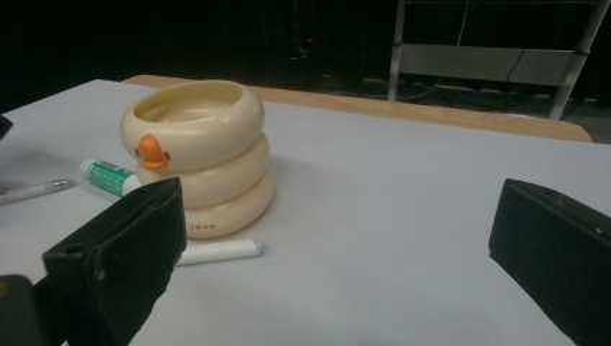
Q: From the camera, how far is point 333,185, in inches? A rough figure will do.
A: 12 in.
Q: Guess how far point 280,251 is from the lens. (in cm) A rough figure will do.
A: 23 cm.
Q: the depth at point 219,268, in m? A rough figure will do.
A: 0.22 m.
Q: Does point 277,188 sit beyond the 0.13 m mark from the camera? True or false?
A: True.
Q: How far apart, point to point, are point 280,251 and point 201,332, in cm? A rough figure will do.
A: 7 cm.
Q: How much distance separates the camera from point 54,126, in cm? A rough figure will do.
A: 44 cm.
